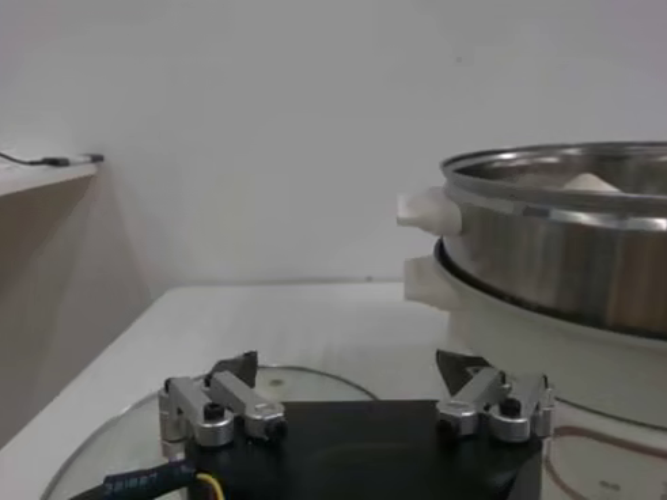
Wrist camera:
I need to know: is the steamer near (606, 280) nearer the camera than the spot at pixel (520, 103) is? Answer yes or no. Yes.
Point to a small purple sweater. No small purple sweater visible.
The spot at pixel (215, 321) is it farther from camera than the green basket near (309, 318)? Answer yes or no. Not visible.
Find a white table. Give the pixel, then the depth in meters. (280, 326), 0.583 meters
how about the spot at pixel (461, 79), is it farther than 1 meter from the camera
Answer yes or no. No.
